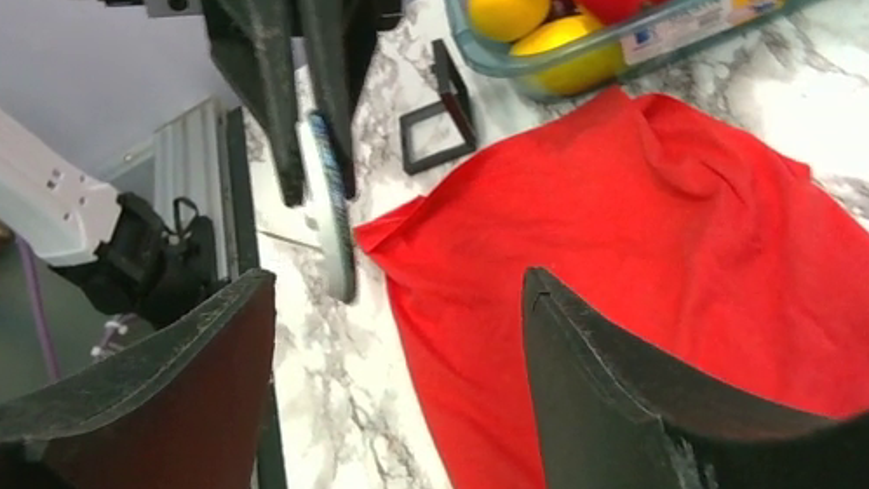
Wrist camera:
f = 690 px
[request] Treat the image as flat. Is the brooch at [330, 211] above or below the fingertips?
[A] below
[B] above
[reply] B
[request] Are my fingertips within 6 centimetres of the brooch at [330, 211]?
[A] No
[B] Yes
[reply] B
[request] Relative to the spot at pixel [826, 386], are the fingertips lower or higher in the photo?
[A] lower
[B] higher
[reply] B
